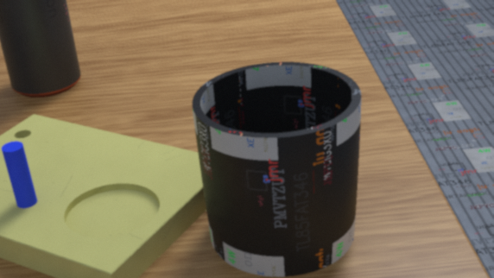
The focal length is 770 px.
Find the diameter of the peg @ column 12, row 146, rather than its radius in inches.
approximately 0.4 inches
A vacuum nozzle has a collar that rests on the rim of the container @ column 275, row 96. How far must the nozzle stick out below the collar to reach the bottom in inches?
approximately 2.8 inches
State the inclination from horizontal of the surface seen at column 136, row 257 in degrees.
approximately 89°
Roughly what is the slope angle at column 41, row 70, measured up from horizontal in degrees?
approximately 90°
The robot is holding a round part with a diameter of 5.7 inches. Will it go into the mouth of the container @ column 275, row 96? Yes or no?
no
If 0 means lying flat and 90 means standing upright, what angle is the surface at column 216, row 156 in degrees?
approximately 89°
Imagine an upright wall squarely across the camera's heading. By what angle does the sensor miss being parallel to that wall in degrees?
approximately 29°
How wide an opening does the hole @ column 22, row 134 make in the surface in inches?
approximately 0.4 inches
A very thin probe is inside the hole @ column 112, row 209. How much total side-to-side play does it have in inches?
approximately 2.0 inches
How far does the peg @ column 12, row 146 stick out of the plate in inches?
approximately 1.4 inches
